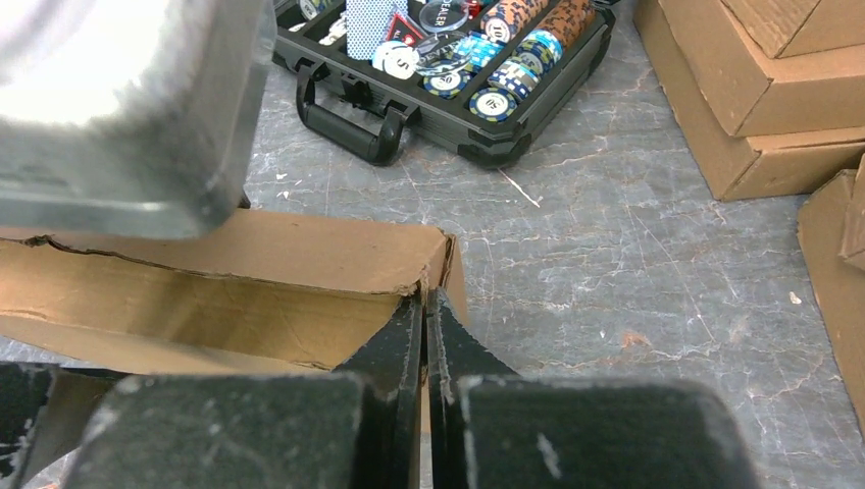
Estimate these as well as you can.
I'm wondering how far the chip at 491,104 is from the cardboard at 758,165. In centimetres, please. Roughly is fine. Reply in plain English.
Close to 21 cm.

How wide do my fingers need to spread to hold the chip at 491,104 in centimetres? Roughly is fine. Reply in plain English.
Around 4 cm, I'd say.

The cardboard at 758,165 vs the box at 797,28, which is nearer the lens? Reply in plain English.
The closer one is the box.

